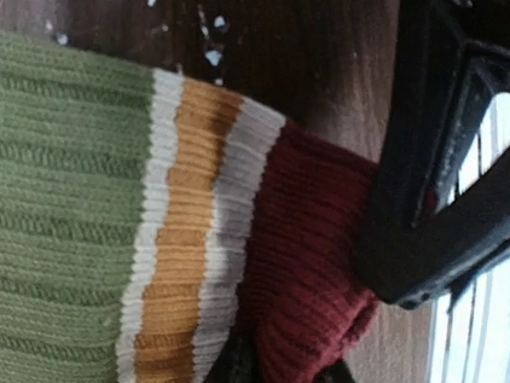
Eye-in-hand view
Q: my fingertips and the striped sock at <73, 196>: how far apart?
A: 6.3cm
